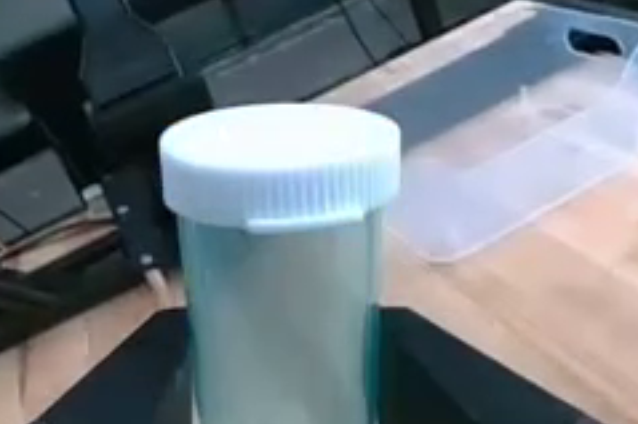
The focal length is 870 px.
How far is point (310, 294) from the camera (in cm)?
9.2
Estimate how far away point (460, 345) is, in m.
0.092
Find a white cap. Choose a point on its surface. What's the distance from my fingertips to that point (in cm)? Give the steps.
Where the fingertips would meet: pixel (294, 340), depth: about 10.9 cm
White cap: pixel (276, 169), depth: about 8.8 cm
Ahead = object depth - fingertip depth = 8.8 - 10.9 = -2.1 cm
Right of the fingertips: about -0.4 cm
Down from the fingertips: about -2.1 cm
Total distance = sqrt(ahead^2 + right^2 + down^2) = sqrt((-2.1)^2 + (-0.4)^2 + (-2.1)^2) = 3.0 cm
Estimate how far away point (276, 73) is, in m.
3.473
